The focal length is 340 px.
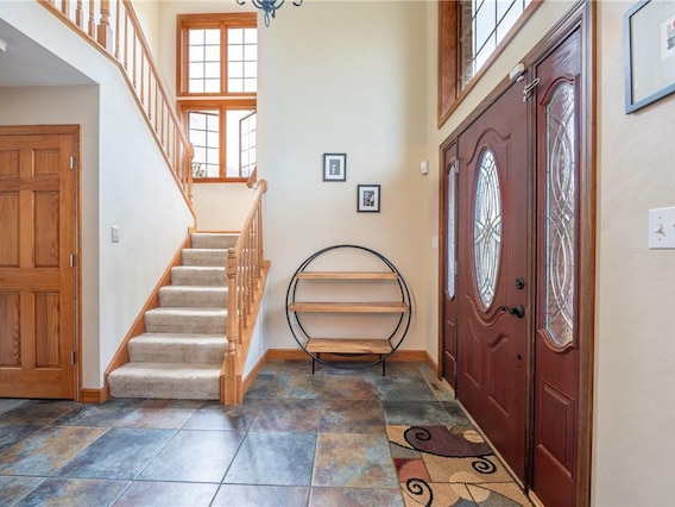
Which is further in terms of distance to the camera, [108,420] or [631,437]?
[108,420]

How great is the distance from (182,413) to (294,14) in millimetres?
3860

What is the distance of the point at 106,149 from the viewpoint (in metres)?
2.60

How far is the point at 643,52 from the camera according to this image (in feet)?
3.22

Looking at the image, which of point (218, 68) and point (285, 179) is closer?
point (285, 179)

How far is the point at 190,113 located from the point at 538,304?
18.6 ft

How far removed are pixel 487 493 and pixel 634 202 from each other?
1.43m

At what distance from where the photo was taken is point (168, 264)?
354cm

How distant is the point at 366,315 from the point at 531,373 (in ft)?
6.61

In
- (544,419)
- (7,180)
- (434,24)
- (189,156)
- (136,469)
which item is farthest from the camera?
(189,156)

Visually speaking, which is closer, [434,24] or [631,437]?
[631,437]

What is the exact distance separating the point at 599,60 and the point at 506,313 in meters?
1.18

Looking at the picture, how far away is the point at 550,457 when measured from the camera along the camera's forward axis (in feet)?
4.75

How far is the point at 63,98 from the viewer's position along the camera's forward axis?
2.51 metres

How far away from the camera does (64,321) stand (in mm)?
2530

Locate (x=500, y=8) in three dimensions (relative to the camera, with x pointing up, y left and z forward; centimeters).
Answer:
(156, -104, 216)

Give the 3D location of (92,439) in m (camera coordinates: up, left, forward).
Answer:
(-1.13, 1.50, 2.03)

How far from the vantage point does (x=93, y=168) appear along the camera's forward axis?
8.31ft

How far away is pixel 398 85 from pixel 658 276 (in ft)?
10.4

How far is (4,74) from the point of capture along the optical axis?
7.62ft

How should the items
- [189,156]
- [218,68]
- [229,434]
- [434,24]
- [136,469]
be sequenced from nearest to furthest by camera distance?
1. [136,469]
2. [229,434]
3. [434,24]
4. [189,156]
5. [218,68]

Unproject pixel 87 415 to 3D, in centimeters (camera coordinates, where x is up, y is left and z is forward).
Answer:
(-113, 175, 233)

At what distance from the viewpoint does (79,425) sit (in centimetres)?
220
